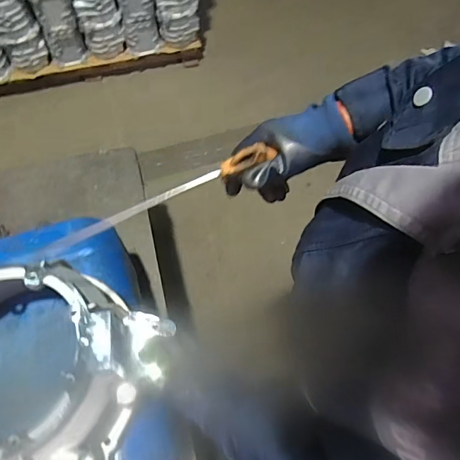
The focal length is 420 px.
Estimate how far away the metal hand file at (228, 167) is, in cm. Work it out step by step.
Opposite edges: (46, 258), (272, 147)
True span ≈ 28.0 cm
Apparent span = √((272 − 46)² + (258 − 147)²) = 252 px
Distance from the camera = focal length × true span / apparent span = 420 × 28.0 / 252 = 46.7 cm
